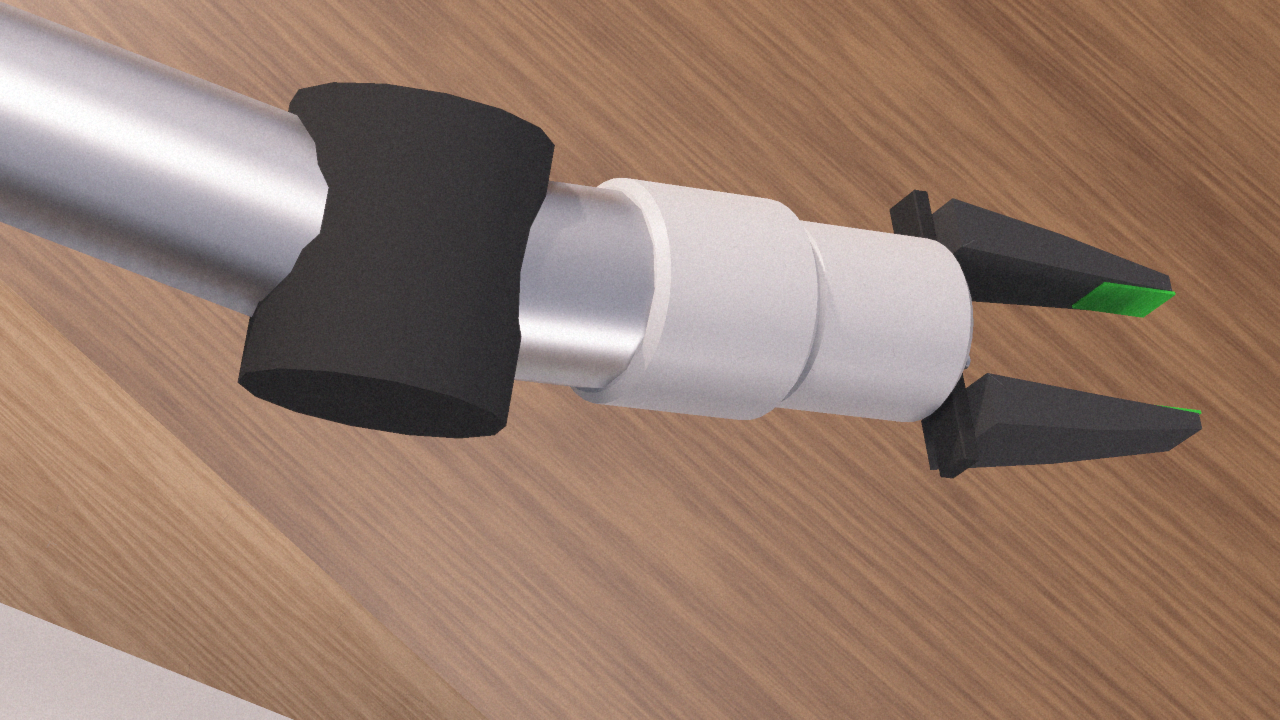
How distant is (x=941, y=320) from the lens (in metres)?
1.359

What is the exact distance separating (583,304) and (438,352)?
59mm

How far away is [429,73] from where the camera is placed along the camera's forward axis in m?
2.499

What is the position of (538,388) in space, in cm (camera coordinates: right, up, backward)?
(-5.6, -1.6, -246.2)

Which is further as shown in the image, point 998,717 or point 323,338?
point 998,717

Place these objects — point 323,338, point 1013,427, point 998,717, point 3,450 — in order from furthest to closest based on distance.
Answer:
point 998,717 → point 3,450 → point 1013,427 → point 323,338

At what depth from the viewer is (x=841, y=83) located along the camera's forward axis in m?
2.501

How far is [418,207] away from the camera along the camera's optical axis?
1254mm

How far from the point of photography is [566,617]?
243.5cm

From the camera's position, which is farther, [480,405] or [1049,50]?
[1049,50]

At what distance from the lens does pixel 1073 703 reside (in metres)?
2.429

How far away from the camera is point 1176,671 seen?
2434 millimetres

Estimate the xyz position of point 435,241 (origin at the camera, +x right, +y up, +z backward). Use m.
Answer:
(-0.058, 0.034, -1.254)

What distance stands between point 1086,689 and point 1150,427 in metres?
1.037

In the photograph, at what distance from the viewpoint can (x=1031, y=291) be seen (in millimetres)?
1429

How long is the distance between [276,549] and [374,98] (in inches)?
17.67

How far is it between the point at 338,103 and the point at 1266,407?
1279mm

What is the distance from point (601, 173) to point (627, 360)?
1.185 metres

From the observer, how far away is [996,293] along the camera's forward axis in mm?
1427

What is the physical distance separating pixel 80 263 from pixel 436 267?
124.6 cm

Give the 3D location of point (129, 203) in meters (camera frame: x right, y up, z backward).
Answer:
(-0.145, 0.044, -1.257)

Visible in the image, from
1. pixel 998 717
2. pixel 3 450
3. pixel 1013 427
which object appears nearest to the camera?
pixel 1013 427
